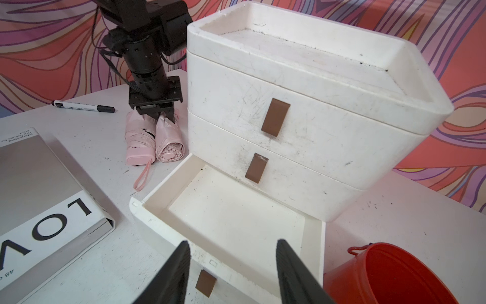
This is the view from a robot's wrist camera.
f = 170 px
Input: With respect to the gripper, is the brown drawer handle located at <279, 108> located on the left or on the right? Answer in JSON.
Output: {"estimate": "right"}
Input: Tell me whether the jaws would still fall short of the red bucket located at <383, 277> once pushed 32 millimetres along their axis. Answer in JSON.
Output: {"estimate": true}
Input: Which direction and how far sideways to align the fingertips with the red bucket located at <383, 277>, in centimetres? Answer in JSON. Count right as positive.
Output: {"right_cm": 19.7}
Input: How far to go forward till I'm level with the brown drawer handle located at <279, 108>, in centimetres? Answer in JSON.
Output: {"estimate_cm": 12.6}
